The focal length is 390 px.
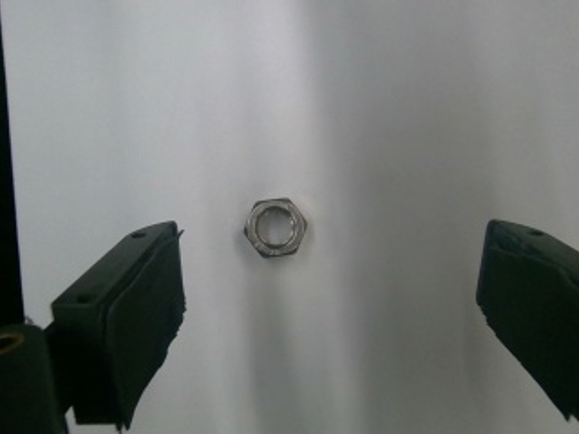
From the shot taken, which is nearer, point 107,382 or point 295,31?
point 107,382

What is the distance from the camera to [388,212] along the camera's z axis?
0.518 ft

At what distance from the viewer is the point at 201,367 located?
15.2cm

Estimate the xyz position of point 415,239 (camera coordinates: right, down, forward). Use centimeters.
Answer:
(5.1, 0.9, 15.8)

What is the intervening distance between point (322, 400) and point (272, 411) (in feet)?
0.066

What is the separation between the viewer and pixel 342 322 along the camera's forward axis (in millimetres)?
155

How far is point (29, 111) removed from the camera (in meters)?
0.152

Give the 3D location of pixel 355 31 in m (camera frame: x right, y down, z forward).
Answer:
(0.027, -0.076, 0.160)

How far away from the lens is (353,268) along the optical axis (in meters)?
0.156

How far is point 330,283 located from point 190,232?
0.190ft

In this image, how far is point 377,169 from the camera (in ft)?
0.520

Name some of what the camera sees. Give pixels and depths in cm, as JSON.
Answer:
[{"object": "nut", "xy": [275, 226], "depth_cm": 15.5}]

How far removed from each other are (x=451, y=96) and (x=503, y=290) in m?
0.101

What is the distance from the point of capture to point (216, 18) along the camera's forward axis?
15.8 centimetres

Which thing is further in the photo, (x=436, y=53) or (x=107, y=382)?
(x=436, y=53)

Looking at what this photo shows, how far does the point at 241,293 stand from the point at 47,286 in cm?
7.3

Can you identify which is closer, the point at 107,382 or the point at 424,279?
the point at 107,382

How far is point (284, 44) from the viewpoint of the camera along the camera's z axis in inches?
6.26
